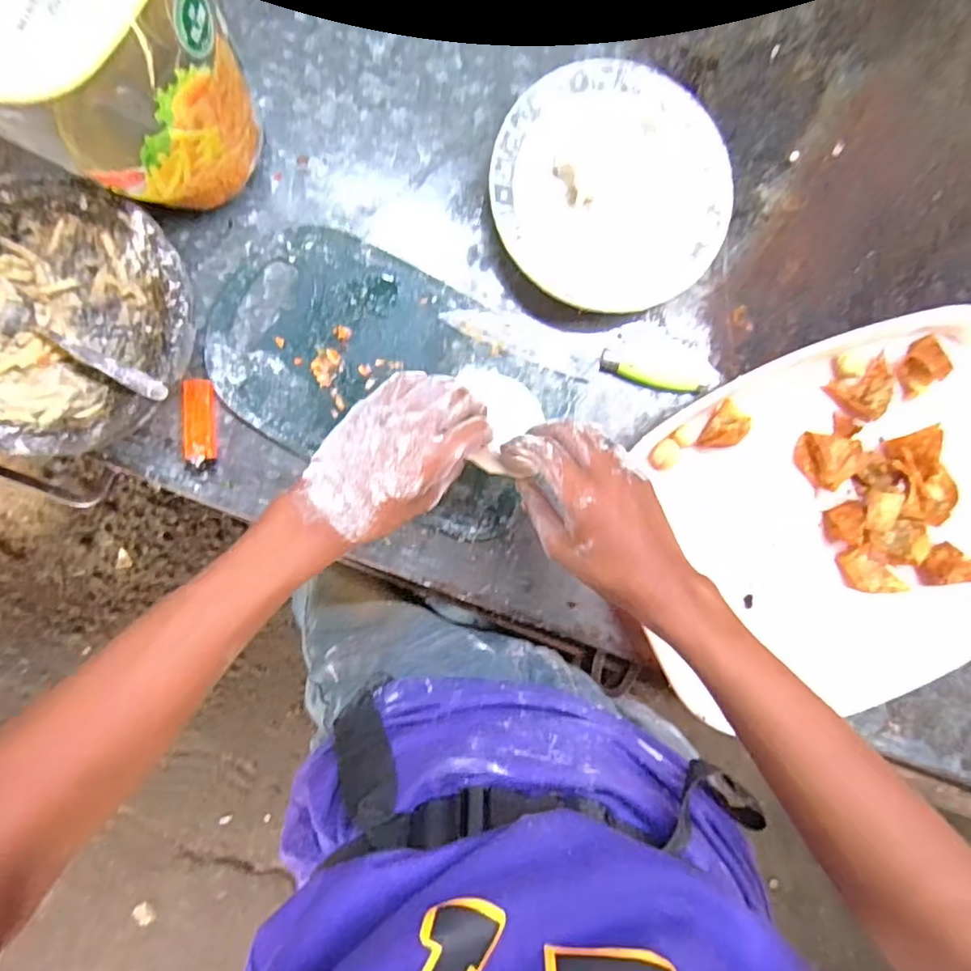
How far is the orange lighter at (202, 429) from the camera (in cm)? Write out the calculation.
Opposite edges: (199, 378), (199, 469)
Actual size across the line of sight ≈ 7.5 cm
Size in the image = 469 − 378 = 91 px
Focal length ≈ 600 px
Depth = focal length × actual size ÷ size in the image = 600 × 7.5 ÷ 91 = 49.5 cm
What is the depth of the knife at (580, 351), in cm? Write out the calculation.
Opposite edges: (452, 328), (718, 372)
Actual size across the line of sight ≈ 23.6 cm
Size in the image = √((718 − 452)² + (372 − 328)²) = 270 px
Depth = focal length × actual size ÷ size in the image = 600 × 23.6 ÷ 270 = 52.4 cm
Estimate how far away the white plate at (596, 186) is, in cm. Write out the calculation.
Opposite edges: (611, 57), (611, 315)
Actual size across the line of sight ≈ 21.9 cm
Size in the image = 315 − 57 = 258 px
Depth = focal length × actual size ÷ size in the image = 600 × 21.9 ÷ 258 = 50.9 cm
